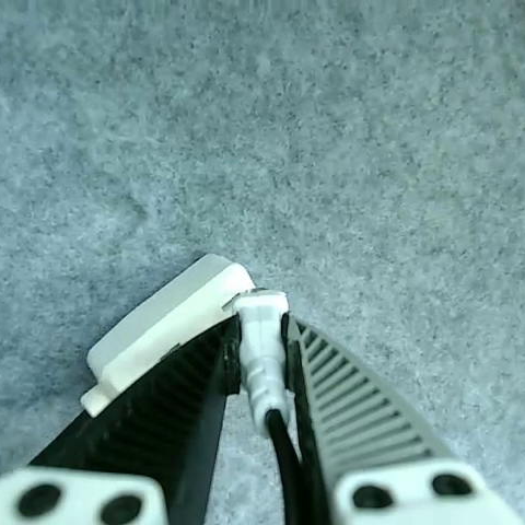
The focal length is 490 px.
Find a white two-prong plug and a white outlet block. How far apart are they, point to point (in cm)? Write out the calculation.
White two-prong plug: at (264, 362), depth ≈ 12.1 cm
White outlet block: at (161, 329), depth ≈ 13.3 cm
Difference in the image plane ≈ 2.9 cm
Depth difference = 13.3 − 12.1 = 1.2 cm
Distance = √(difference in the image plane² + depth difference²) = √(2.9² + 1.2²) = 3.1 cm
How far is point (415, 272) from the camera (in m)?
0.17
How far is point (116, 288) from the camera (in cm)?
13.9
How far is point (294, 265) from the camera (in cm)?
15.3
